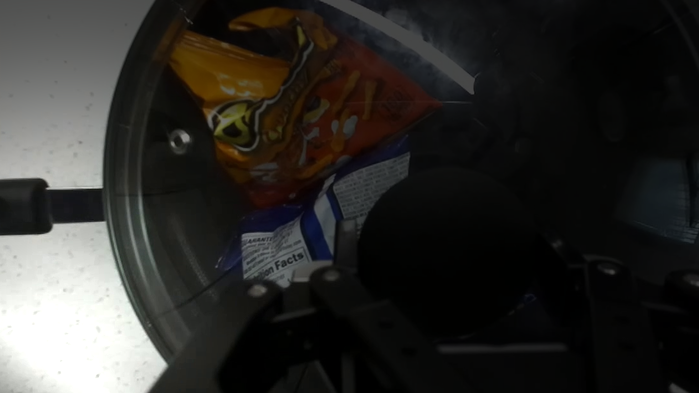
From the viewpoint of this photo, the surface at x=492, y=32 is 0.248 meters away.
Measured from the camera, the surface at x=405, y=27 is 0.246 meters away.
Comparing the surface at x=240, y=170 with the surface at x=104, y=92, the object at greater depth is the surface at x=104, y=92.
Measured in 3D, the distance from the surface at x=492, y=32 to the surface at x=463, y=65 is 0.022 meters.
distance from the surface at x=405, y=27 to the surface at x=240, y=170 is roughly 0.114 meters
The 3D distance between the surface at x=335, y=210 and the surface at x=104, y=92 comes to 0.155 meters.
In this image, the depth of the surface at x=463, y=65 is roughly 0.252 meters.
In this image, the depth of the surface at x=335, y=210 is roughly 0.226 meters.
